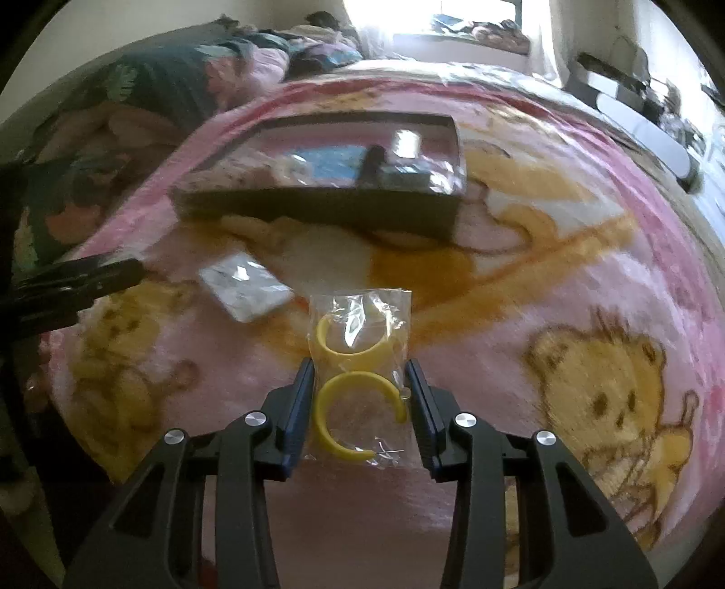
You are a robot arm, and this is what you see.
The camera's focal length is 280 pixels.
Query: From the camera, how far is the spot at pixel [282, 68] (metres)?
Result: 0.763 metres.
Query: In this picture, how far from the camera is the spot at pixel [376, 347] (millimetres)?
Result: 113 millimetres.
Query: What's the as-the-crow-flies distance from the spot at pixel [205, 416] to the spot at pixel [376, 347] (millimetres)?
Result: 105 millimetres.
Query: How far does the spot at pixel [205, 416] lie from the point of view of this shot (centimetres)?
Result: 12.8 centimetres.
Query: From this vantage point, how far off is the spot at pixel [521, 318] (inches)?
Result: 6.1 inches.
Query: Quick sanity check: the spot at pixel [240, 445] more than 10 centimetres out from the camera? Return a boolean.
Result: False
